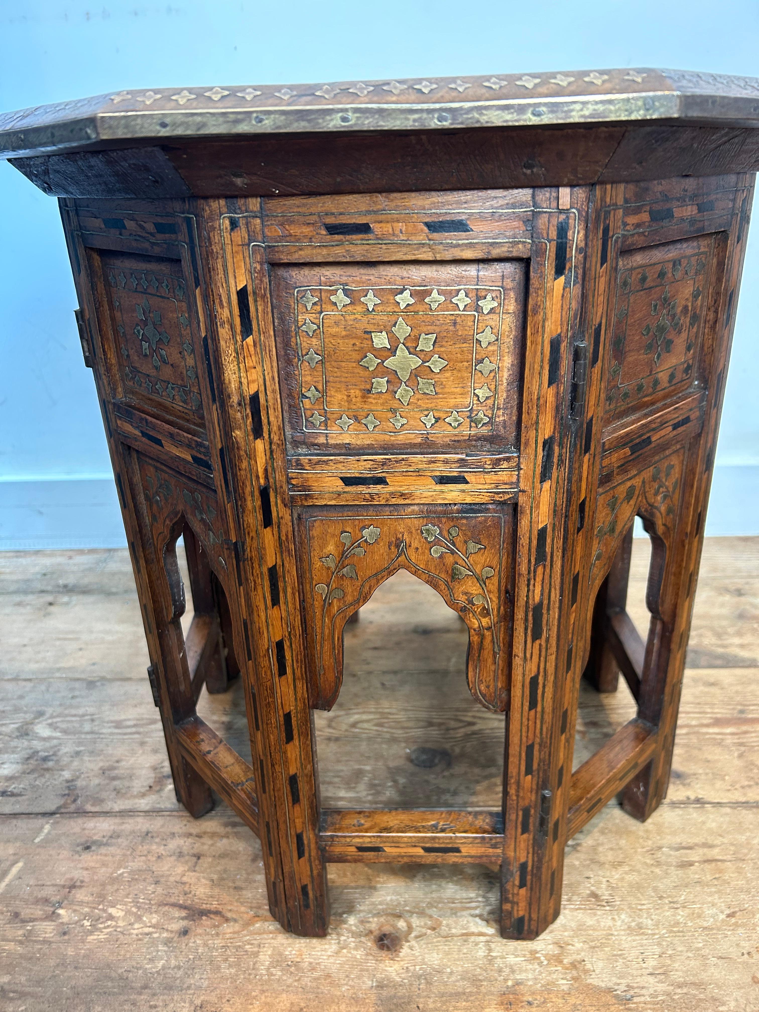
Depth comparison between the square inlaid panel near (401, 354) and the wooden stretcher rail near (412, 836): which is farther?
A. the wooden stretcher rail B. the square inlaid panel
A
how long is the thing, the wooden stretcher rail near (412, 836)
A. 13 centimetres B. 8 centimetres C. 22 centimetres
A
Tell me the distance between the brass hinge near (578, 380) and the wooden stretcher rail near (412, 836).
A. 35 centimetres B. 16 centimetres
A
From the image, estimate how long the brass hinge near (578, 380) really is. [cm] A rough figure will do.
4 centimetres
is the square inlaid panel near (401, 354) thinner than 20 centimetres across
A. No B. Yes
B
